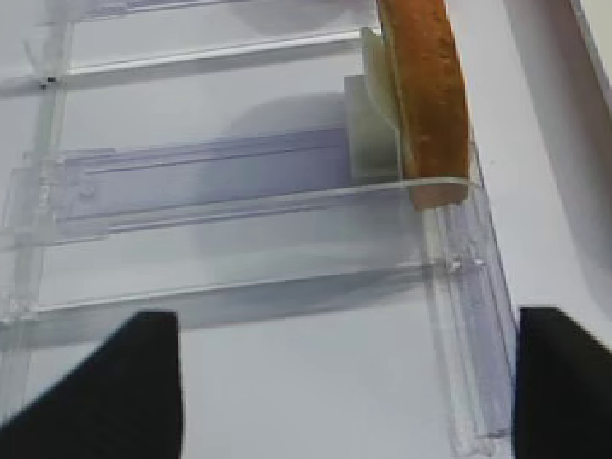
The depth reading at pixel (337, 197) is 13 inches.
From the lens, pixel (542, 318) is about 4 inches away.
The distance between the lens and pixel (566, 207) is 13 inches.
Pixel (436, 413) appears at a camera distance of 11 inches.
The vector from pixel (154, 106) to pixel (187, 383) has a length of 5 inches.
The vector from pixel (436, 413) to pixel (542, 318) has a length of 7 inches.
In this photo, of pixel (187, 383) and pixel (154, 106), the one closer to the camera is pixel (187, 383).
